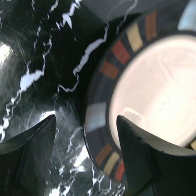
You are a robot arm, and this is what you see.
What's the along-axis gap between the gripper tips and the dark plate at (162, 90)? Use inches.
About 1.9in.
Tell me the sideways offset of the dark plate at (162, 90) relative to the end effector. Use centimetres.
8.8cm right.
